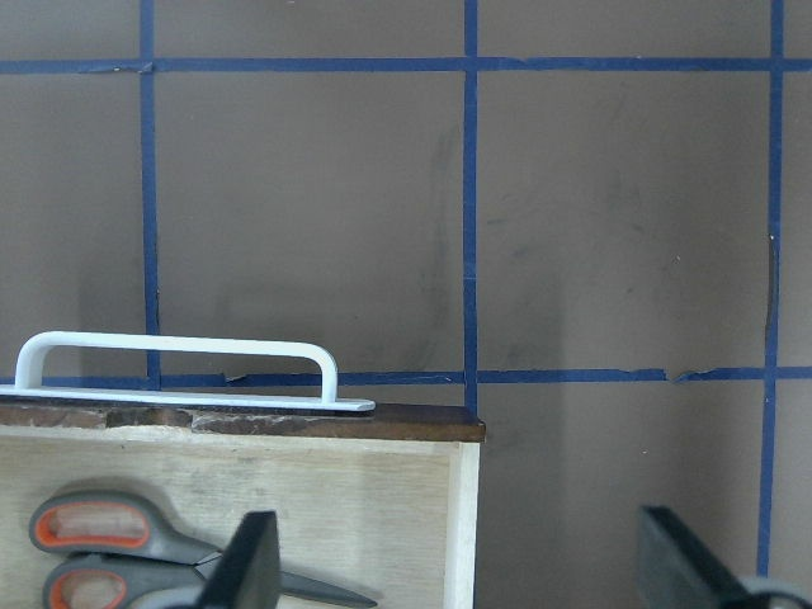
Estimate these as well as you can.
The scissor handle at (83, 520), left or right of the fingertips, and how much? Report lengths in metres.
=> 0.198 metres to the left
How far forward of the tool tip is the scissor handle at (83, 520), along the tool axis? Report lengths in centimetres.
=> 16.7 centimetres
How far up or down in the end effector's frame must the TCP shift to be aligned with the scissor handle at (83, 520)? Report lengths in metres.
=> 0.080 metres down
